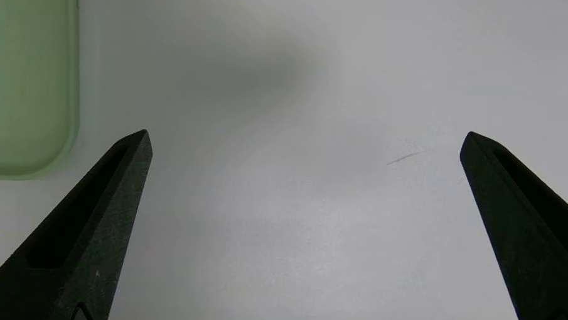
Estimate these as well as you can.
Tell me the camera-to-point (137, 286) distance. Its depth is about 25.6 centimetres.
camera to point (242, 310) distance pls Somewhere near 26.4 centimetres.
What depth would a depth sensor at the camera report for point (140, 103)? It's roughly 24.1 centimetres from the lens.
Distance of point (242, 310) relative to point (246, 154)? They're about 10.3 centimetres apart.
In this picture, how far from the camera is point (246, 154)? Around 25.1 centimetres.
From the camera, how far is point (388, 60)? Its depth is about 25.1 centimetres.
